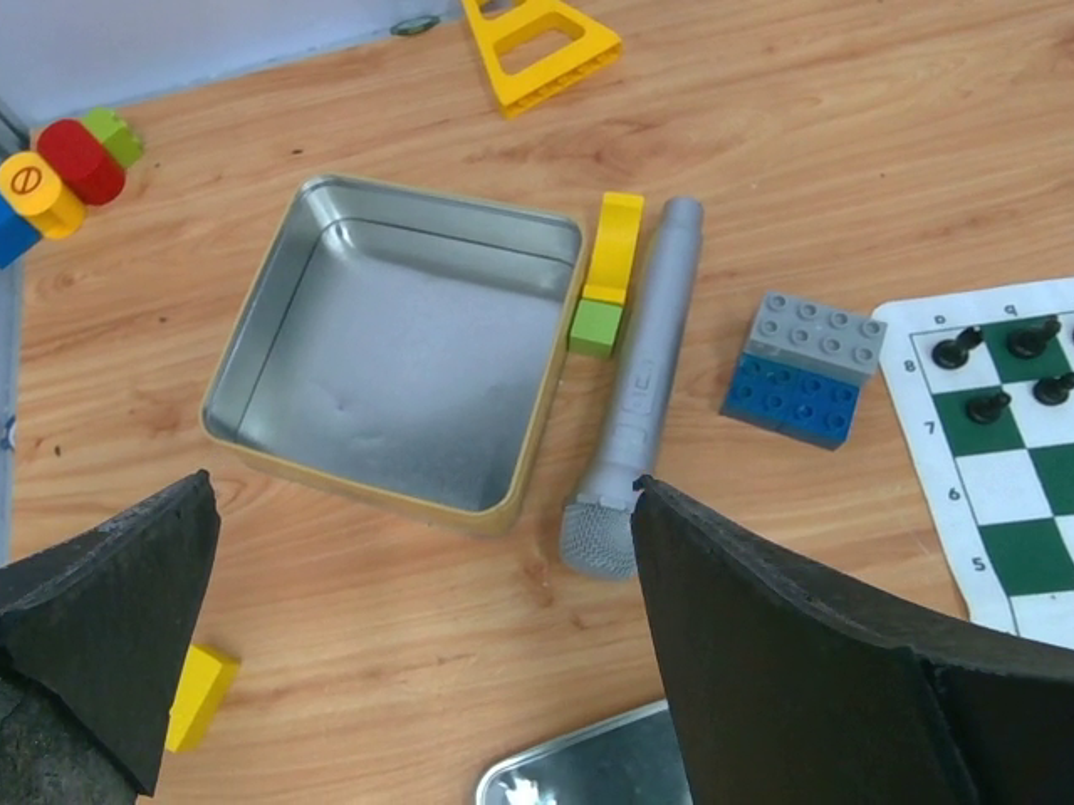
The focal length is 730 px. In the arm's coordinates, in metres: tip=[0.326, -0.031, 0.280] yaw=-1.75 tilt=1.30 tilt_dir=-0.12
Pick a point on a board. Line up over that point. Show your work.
Board: pixel (1022, 477)
Going straight down, the gripper lands at: (514, 632)
Gap right in the image ≈ 0.269 m
Gap up in the image ≈ 0.075 m
Image right, in the arm's axes = (cos(yaw), sin(yaw)) = (cos(-1.75), sin(-1.75)) = (-0.178, -0.984)
Image up, in the arm's axes = (-sin(yaw), cos(yaw)) = (0.984, -0.178)
Move = gap right × image right + gap up × image up = 0.269 × (-0.178, -0.984) + 0.075 × (0.984, -0.178) = (0.026, -0.278) m
Goal = tip + move = (0.326, -0.031) + (0.026, -0.278) = (0.352, -0.309) m
Distance to move = √(0.026² + (-0.278)²) = 0.279 m
Lined up before the move (within 0.02 m)? 0.279 ≥ 0.02, so no
